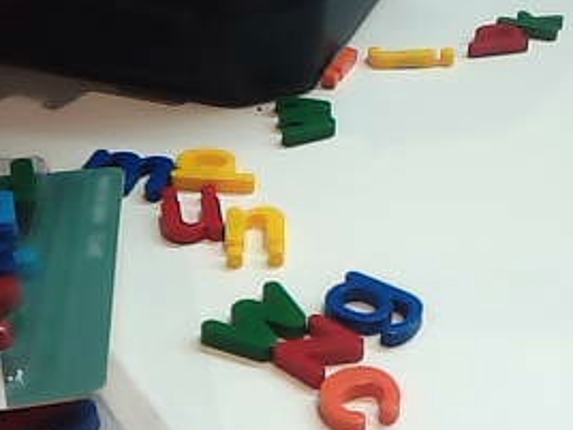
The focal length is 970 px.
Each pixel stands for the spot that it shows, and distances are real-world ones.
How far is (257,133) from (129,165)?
0.188 ft

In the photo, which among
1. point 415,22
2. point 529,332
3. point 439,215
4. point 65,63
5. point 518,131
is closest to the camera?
point 529,332

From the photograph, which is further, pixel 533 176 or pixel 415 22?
pixel 415 22

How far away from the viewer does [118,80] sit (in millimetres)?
437

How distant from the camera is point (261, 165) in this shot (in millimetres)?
388

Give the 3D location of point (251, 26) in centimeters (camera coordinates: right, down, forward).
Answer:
(-1.4, -7.7, 40.4)

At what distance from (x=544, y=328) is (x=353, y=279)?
6.4 cm

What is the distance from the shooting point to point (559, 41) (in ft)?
1.567

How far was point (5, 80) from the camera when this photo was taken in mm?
449

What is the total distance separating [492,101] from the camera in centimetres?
42.8

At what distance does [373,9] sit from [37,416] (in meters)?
0.325

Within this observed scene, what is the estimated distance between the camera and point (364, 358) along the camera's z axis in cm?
29.7

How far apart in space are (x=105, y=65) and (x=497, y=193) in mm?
179

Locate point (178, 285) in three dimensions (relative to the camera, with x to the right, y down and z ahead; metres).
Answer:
(-0.036, 0.024, 0.328)

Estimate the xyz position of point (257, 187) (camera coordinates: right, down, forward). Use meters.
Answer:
(-0.011, -0.011, 0.376)

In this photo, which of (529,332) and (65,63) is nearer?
(529,332)

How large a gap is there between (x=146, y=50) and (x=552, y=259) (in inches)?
7.61

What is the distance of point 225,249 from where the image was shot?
34.4cm

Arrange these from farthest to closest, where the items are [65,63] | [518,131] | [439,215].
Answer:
1. [65,63]
2. [518,131]
3. [439,215]

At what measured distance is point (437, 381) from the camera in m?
0.287

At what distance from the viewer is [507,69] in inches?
17.87

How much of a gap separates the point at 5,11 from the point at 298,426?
248 millimetres
